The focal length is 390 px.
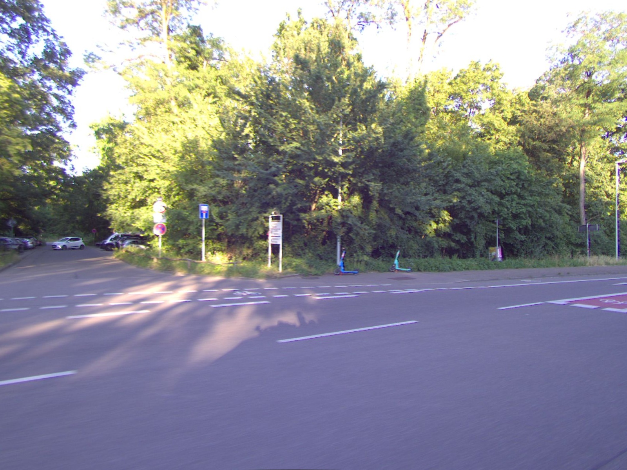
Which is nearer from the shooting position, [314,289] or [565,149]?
[314,289]

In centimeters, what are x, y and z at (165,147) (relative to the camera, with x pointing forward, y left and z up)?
(2065, 804, 457)

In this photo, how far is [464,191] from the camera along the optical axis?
938 inches

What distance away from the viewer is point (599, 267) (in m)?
25.8

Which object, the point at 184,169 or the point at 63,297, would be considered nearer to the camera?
the point at 63,297

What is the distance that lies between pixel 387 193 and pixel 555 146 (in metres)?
27.5

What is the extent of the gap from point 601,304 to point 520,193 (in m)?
18.8

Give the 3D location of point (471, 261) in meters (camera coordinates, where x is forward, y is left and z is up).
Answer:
(23.85, -9.55, -1.53)

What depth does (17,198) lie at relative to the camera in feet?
154

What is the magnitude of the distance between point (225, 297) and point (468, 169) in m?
19.2

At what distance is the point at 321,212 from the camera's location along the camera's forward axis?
59.6 ft

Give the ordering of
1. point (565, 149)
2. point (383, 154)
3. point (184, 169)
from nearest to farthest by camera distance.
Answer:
1. point (383, 154)
2. point (184, 169)
3. point (565, 149)

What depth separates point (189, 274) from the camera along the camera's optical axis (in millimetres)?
15932

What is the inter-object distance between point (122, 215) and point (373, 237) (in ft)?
53.0

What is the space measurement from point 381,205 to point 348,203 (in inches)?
87.5

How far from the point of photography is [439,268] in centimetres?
2131

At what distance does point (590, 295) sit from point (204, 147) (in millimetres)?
17146

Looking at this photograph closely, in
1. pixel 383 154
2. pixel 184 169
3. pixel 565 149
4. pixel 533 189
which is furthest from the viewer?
pixel 565 149

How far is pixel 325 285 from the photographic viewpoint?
13.4 m

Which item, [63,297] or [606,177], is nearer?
[63,297]

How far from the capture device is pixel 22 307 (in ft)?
26.1

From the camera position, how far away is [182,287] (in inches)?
469

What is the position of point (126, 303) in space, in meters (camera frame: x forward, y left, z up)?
(8.67, 4.31, -1.51)
